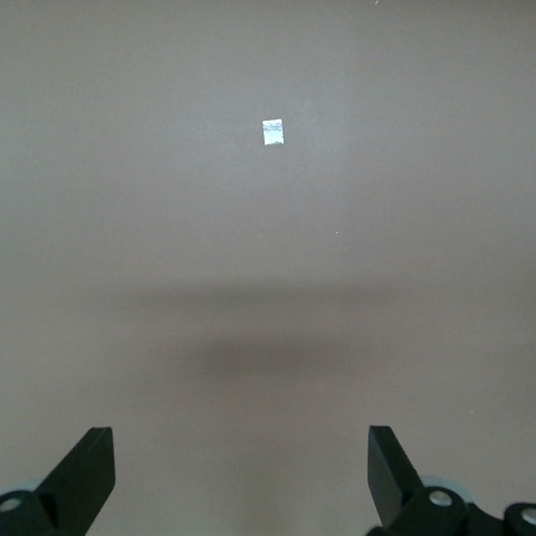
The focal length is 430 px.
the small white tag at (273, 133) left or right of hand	Right
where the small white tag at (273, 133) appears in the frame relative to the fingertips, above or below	Above
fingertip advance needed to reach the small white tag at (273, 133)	39.6 cm
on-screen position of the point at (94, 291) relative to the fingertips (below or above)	Above
